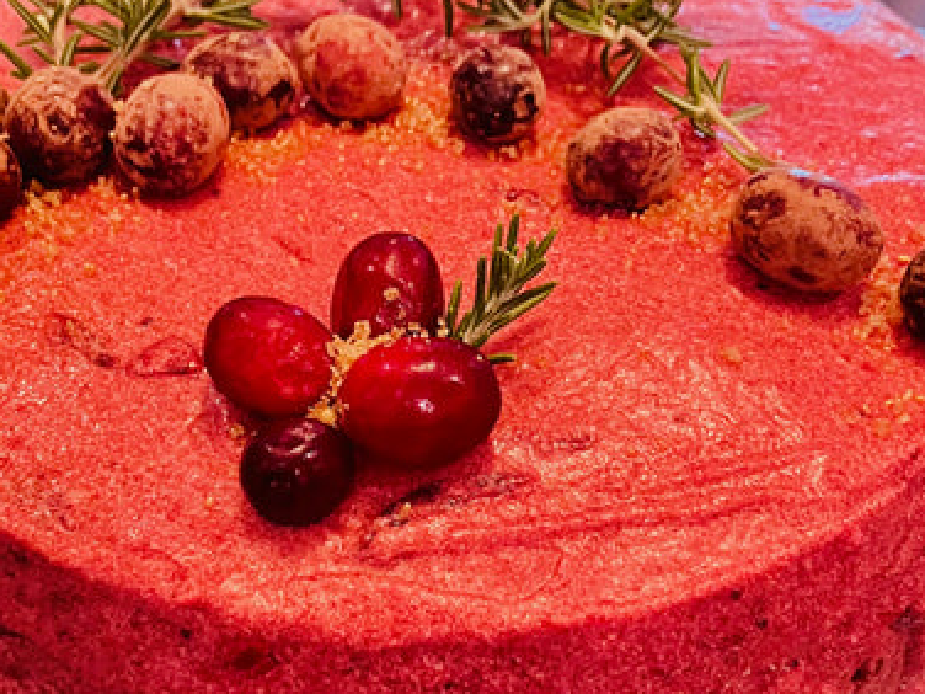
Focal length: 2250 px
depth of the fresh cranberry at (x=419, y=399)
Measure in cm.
Somewhere near 30.7 cm.

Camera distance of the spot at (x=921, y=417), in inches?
The spot at (x=921, y=417) sits about 13.1 in away.

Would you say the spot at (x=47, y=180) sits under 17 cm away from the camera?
No.

